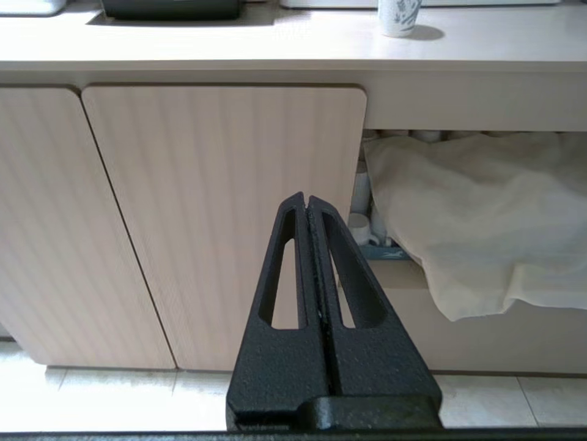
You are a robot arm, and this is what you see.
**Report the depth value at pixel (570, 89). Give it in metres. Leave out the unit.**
0.567

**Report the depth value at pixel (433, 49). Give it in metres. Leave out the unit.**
0.567

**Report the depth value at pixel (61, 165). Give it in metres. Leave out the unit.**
0.637

